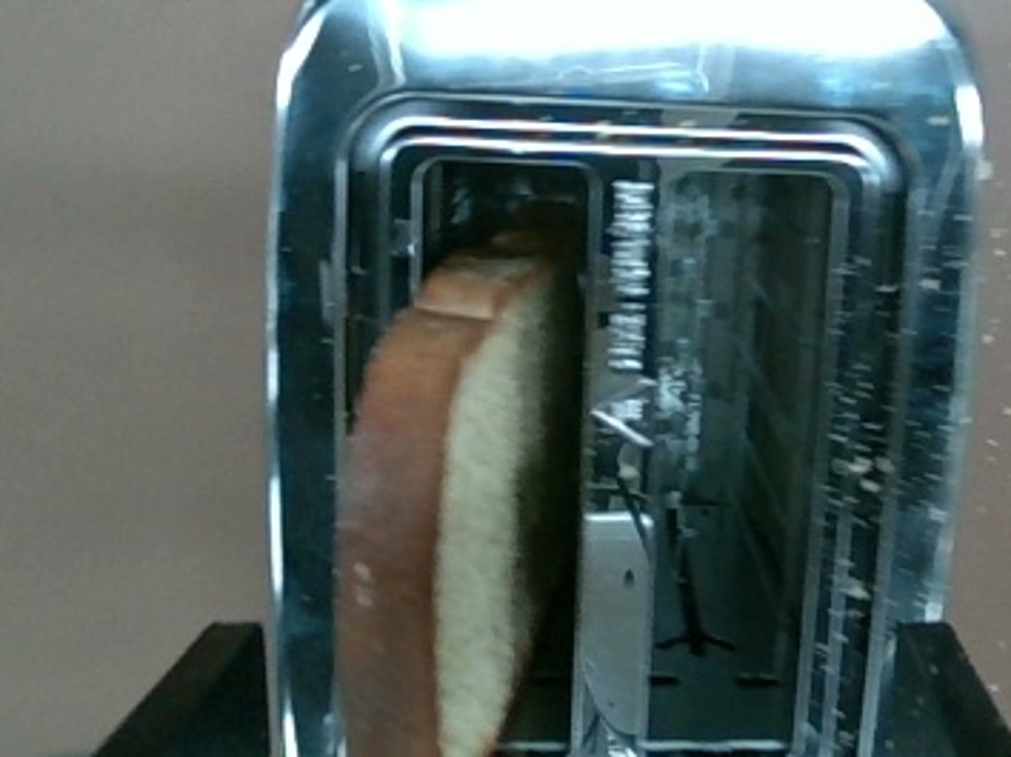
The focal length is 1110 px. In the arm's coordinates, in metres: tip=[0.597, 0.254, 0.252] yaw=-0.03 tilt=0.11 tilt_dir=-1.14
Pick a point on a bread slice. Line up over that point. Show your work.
Bread slice: at (461, 538)
Where the gripper would land: (586, 454)
Gap right in the picture ~ -0.023 m
Gap up in the picture ~ -0.003 m
Picture right, in the arm's axes = (cos(yaw), sin(yaw)) = (cos(-0.03), sin(-0.03)) = (1.000, -0.030)
Picture up, in the arm's axes = (-sin(yaw), cos(yaw)) = (0.030, 1.000)
Move = gap right * picture right + gap up * picture up = -0.023 * (1.000, -0.030) + (-0.003) * (0.030, 1.000) = (-0.023, -0.002) m
Target = tip + move = (0.597, 0.254) + (-0.023, -0.002) = (0.574, 0.252) m
Distance to move = sqrt((-0.023)**2 + (-0.002)**2) = 0.023 m
Lined up before moving (within 0.02 m)? 0.023 >= 0.02, so no
